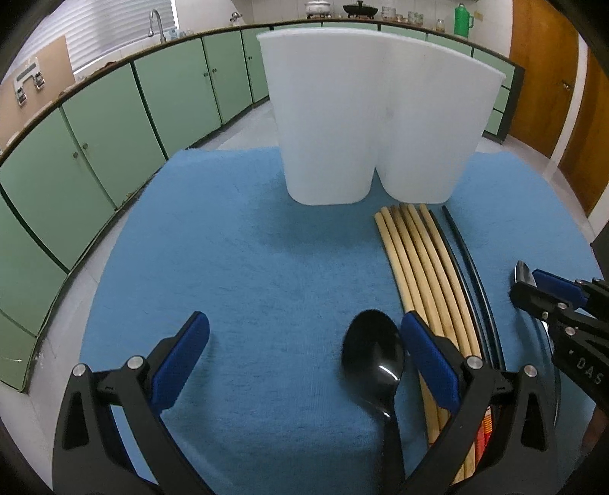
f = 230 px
(1) Locate a black spoon with one point.
Solution: (375, 362)
(2) Give the depth of the white two-compartment holder seen at (377, 126) relative to the camera. Tell me briefly.
Solution: About 11.4 cm.
(3) At which pixel can you see the blue mat, and how far away, in cm?
Solution: (247, 274), 14.5 cm
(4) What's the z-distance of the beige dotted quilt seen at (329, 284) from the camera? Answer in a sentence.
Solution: I can't answer that: there isn't a beige dotted quilt in the photo.
(5) Give an estimate of the distance between point (354, 305) and point (196, 111). Tell me briefly.
Solution: 155.1 cm
